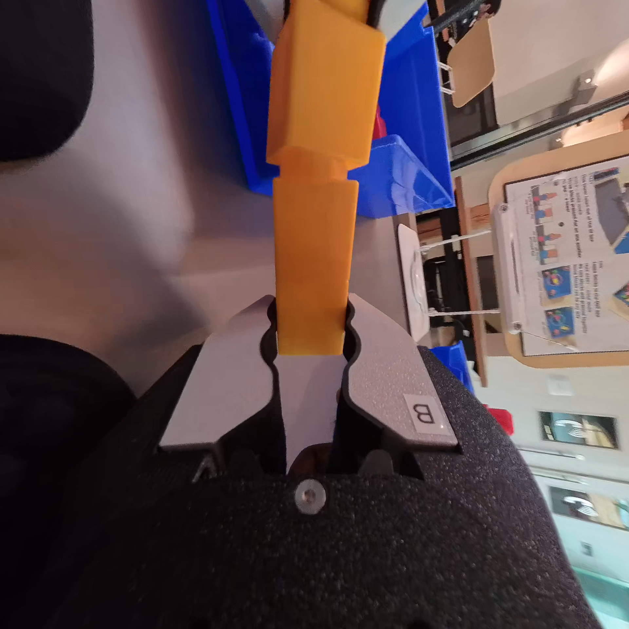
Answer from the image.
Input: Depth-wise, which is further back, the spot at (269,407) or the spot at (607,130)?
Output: spot at (607,130)
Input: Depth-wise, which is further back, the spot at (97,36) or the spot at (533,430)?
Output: spot at (533,430)
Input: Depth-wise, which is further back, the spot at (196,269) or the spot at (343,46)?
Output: spot at (196,269)
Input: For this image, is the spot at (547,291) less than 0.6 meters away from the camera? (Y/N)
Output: Y
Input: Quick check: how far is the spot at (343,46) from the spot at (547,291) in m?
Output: 0.497
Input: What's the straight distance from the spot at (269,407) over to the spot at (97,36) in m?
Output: 0.174
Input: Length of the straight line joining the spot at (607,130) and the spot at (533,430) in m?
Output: 5.576
